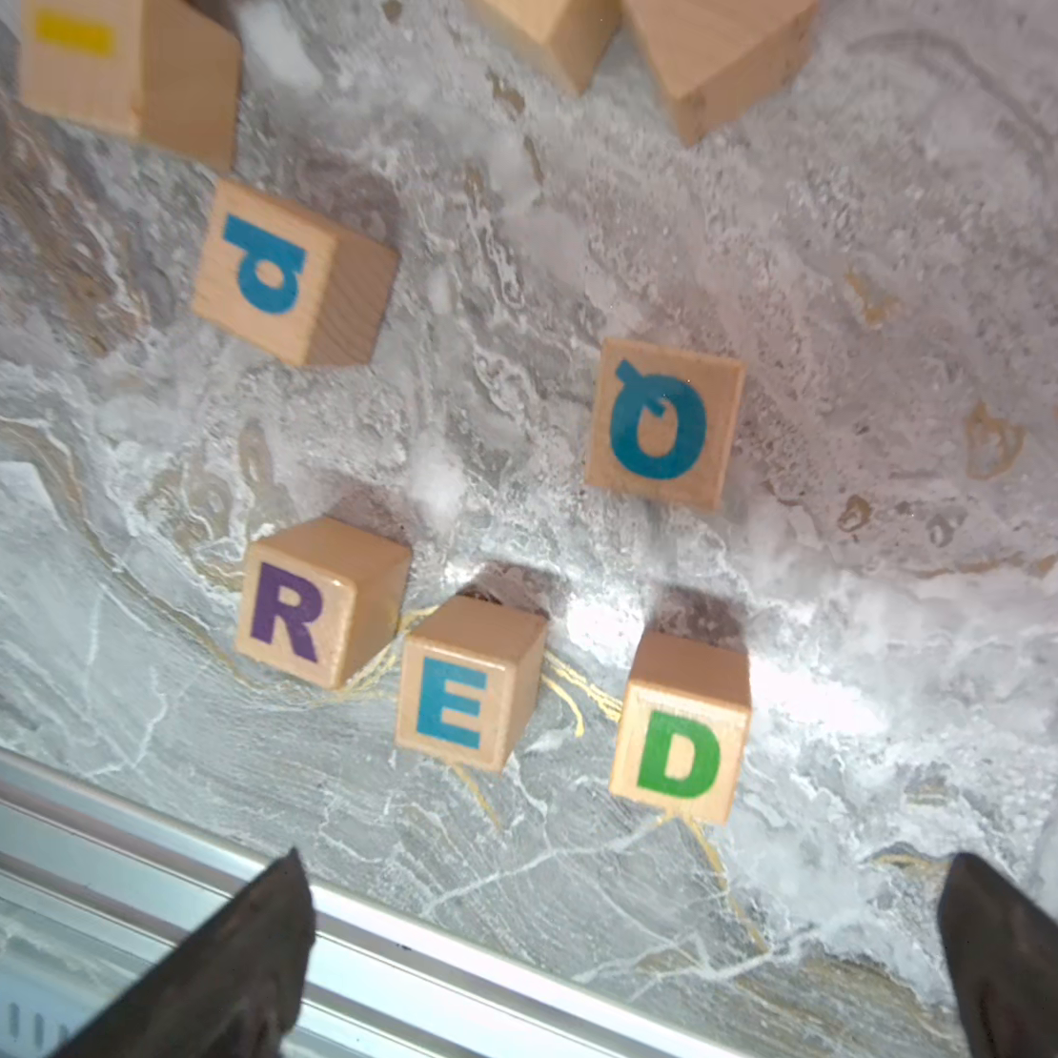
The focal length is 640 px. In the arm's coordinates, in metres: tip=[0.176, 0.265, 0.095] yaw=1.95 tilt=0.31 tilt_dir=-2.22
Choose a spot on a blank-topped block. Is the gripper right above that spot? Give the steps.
Blank-topped block: at (682, 732)
Spot straight below the gripper: (658, 710)
Gap right in the image ~ 0.006 m
Gap up in the image ~ -0.004 m
Image right, in the arm's axes = (cos(yaw), sin(yaw)) = (cos(1.95), sin(1.95)) = (-0.370, 0.929)
Image up, in the arm's axes = (-sin(yaw), cos(yaw)) = (-0.929, -0.370)
Move = gap right * image right + gap up * image up = 0.006 * (-0.370, 0.929) + (-0.004) * (-0.929, -0.370) = (0.001, 0.007) m
New position = tip + move = (0.176, 0.265) + (0.001, 0.007) = (0.177, 0.272) m
Distance to move = sqrt(0.001**2 + 0.007**2) = 0.007 m
Lined up (within 0.02 m)? 0.007 < 0.02, so yes
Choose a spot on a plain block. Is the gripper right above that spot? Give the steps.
Plain block: at (473, 661)
Spot straight below the gripper: (658, 710)
Gap right in the image ~ -0.045 m
Gap up in the image ~ 0.008 m
Image right, in the arm's axes = (cos(yaw), sin(yaw)) = (cos(1.95), sin(1.95)) = (-0.370, 0.929)
Image up, in the arm's axes = (-sin(yaw), cos(yaw)) = (-0.929, -0.370)
Move = gap right * image right + gap up * image up = -0.045 * (-0.370, 0.929) + 0.008 * (-0.929, -0.370) = (0.009, -0.045) m
New position = tip + move = (0.176, 0.265) + (0.009, -0.045) = (0.185, 0.220) m
Distance to move = sqrt(0.009**2 + (-0.045)**2) = 0.046 m
Lined up (within 0.02 m)? 0.046 >= 0.02, so no
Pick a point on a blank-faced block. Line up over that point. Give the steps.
Blank-faced block: at (326, 577)
Spot straight below the gripper: (658, 710)
Gap right in the image ~ -0.081 m
Gap up in the image ~ 0.026 m
Image right, in the arm's axes = (cos(yaw), sin(yaw)) = (cos(1.95), sin(1.95)) = (-0.370, 0.929)
Image up, in the arm's axes = (-sin(yaw), cos(yaw)) = (-0.929, -0.370)
Move = gap right * image right + gap up * image up = -0.081 * (-0.370, 0.929) + 0.026 * (-0.929, -0.370) = (0.006, -0.085) m
New position = tip + move = (0.176, 0.265) + (0.006, -0.085) = (0.182, 0.180) m
Distance to move = sqrt(0.006**2 + (-0.085)**2) = 0.085 m
Lined up before moving (within 0.02 m)? 0.085 >= 0.02, so no
